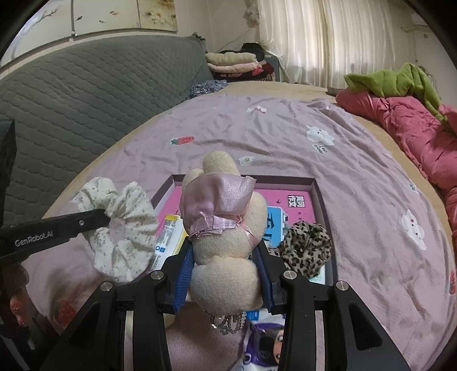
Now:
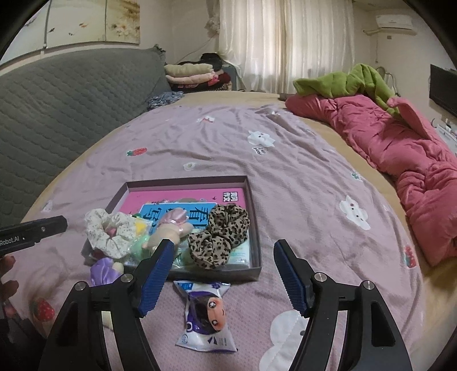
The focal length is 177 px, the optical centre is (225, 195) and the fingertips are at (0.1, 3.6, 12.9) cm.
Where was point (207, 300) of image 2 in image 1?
[276, 333]
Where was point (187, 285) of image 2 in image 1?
[253, 314]
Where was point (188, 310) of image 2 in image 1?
[248, 340]
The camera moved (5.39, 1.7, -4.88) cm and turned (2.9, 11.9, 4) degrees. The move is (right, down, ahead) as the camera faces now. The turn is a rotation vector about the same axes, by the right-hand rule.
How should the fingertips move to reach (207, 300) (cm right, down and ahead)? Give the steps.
In image 1: (276, 333)
Lens distortion: too large to triangulate
Estimated depth ≈ 18.2 cm
Right of the camera ≈ -2.1 cm
Down from the camera ≈ 12.3 cm
Offset = (right, down, depth) - fingertips = (-2.1, 12.3, 18.2) - (0.1, 3.6, 12.9) = (-2.2, 8.7, 5.3) cm
Between the fingers? no
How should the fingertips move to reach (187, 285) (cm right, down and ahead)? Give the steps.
In image 1: (253, 314)
Lens distortion: too large to triangulate
Estimated depth ≈ 20.2 cm
Right of the camera ≈ -4.9 cm
Down from the camera ≈ 11.5 cm
Offset = (right, down, depth) - fingertips = (-4.9, 11.5, 20.2) - (0.1, 3.6, 12.9) = (-5.0, 7.9, 7.3) cm
Between the fingers? no
